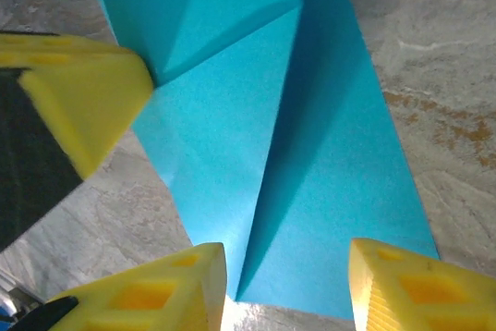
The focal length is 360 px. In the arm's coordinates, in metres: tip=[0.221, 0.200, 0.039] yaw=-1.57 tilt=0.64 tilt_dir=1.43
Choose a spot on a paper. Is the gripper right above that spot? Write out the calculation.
Paper: at (338, 177)
Spot straight below the gripper: (335, 212)
Gap right in the picture ≈ 0.001 m
Gap up in the picture ≈ 0.013 m
Picture right, in the arm's axes = (cos(yaw), sin(yaw)) = (cos(-1.57), sin(-1.57)) = (0.001, -1.000)
Picture up, in the arm's axes = (-sin(yaw), cos(yaw)) = (1.000, 0.001)
Move = gap right × picture right + gap up × picture up = 0.001 × (0.001, -1.000) + 0.013 × (1.000, 0.001) = (0.013, -0.001) m
Target = tip + move = (0.221, 0.200) + (0.013, -0.001) = (0.234, 0.199) m
Distance to move = √(0.013² + (-0.001)²) = 0.013 m
Lined up (within 0.02 m)? 0.013 < 0.02, so yes
